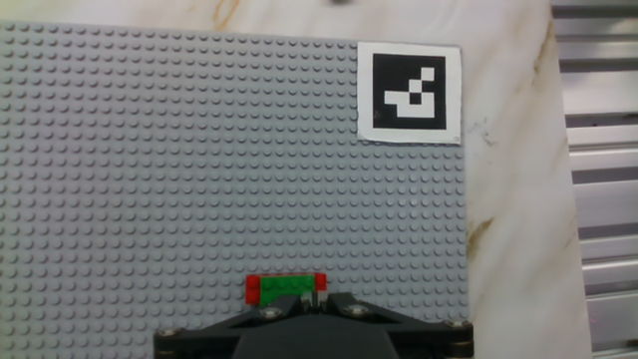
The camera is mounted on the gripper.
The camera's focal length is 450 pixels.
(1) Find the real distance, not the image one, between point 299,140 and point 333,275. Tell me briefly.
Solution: roughly 0.089 meters
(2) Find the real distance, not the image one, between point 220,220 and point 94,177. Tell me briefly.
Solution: roughly 0.078 meters
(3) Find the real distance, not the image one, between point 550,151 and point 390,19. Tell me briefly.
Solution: roughly 0.144 meters
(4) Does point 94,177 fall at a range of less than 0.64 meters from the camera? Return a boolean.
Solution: true
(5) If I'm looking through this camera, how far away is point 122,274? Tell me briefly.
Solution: 0.265 meters from the camera.
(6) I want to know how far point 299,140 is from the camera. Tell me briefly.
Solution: Depth: 0.288 meters.
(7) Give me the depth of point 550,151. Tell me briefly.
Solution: I'd say 0.314 meters.
